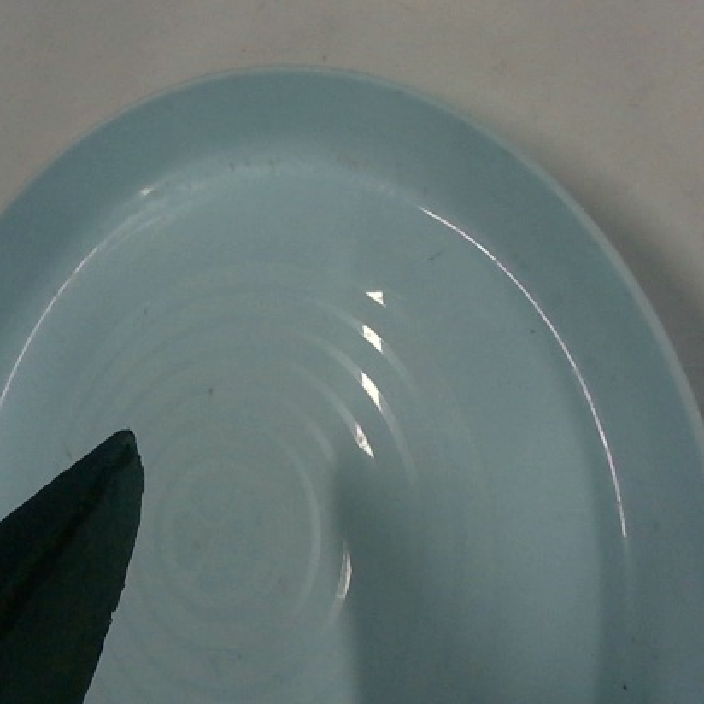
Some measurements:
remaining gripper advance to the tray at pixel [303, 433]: 2.4 centimeters.
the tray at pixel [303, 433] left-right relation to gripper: Left.
